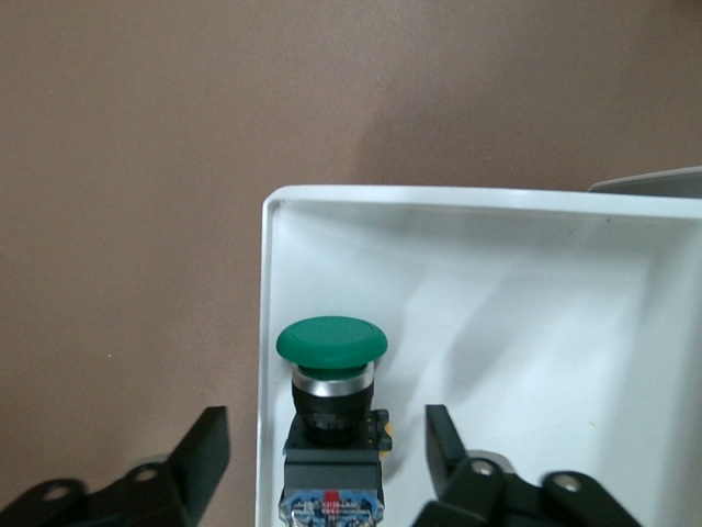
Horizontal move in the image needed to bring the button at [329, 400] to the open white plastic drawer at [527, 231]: right.
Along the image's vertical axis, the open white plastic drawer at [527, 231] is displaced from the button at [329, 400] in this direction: up.
